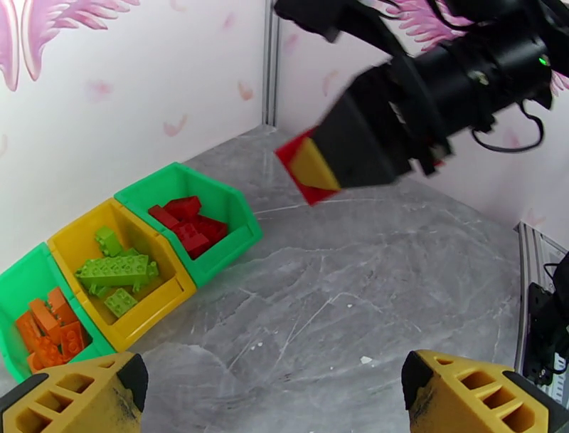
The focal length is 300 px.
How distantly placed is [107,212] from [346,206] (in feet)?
1.265

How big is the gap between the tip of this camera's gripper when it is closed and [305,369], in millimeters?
226

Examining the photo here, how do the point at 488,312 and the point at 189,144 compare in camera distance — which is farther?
the point at 189,144

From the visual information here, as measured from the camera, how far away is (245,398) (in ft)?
0.854

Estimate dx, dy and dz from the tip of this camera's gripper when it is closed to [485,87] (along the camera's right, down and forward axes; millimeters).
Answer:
(114, -125, 27)

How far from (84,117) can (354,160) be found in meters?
0.467

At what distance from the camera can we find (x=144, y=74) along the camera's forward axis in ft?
1.512

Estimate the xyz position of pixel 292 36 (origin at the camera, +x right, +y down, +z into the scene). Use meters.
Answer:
(0.044, -0.482, 0.643)

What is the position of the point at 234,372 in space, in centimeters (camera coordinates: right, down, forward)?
(-4.3, 15.4, 28.2)

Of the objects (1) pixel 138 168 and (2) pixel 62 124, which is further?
(1) pixel 138 168

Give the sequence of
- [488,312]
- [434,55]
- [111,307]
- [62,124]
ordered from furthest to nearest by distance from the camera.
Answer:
[62,124] → [488,312] → [111,307] → [434,55]

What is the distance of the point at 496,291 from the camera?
0.360m

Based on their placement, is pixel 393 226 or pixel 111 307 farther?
pixel 393 226

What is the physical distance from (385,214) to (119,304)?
0.434 m

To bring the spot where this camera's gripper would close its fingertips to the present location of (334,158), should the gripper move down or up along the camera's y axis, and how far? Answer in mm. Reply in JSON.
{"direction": "up", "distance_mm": 86}

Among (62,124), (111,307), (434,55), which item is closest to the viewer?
(434,55)

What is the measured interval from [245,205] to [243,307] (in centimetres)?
13.1

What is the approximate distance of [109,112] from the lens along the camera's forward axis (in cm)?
44.0

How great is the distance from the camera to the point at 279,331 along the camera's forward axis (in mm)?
323

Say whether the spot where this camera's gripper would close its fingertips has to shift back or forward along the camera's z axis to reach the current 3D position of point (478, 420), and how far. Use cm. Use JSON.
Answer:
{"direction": "back", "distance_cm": 4.6}

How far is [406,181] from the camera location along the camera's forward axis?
0.585 meters

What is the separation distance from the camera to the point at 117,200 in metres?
0.365

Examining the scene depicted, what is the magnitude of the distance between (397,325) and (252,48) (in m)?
0.683

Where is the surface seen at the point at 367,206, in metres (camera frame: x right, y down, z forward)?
(0.162, -0.033, 0.509)

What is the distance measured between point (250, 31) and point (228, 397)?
0.740 meters

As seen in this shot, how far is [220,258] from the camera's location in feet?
1.166

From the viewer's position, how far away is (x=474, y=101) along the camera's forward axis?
0.410 feet
